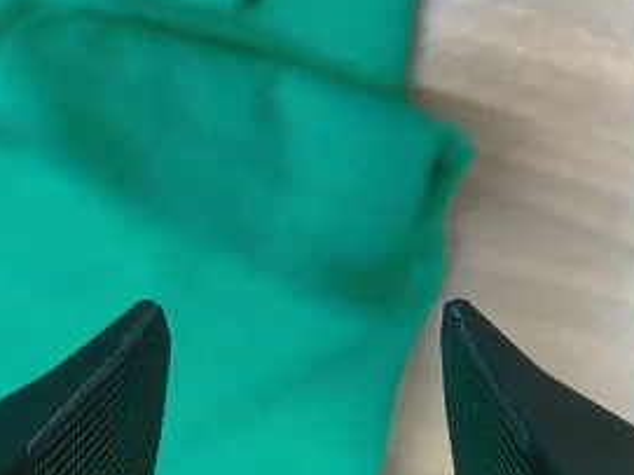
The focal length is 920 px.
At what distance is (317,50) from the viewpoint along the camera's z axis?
195 mm

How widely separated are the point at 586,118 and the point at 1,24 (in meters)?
0.133

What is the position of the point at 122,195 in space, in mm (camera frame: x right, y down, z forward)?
(-45, -10, 215)

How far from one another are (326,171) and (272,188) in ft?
0.044

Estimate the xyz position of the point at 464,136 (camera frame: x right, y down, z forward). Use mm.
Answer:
(31, -22, 195)

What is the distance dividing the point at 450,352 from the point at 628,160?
0.236 ft

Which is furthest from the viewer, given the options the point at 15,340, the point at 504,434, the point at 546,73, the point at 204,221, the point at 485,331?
the point at 15,340

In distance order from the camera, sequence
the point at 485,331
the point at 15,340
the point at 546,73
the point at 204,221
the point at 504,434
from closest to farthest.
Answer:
the point at 504,434
the point at 485,331
the point at 546,73
the point at 204,221
the point at 15,340

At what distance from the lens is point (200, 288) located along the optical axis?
21.8 cm

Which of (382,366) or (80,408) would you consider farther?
(382,366)

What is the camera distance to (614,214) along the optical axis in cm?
19.3

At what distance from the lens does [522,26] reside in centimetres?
18.5

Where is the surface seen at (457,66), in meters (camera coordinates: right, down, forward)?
(0.029, -0.036, 0.191)

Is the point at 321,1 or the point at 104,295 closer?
the point at 321,1

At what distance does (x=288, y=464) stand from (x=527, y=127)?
10.2 cm

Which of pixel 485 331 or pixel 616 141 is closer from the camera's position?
pixel 485 331

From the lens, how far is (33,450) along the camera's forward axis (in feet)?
0.294

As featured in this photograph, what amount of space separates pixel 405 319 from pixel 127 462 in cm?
10.1

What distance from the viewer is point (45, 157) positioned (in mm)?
217

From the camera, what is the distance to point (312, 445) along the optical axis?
0.745 feet

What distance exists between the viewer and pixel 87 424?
4.08 inches

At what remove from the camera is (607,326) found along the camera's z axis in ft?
0.663
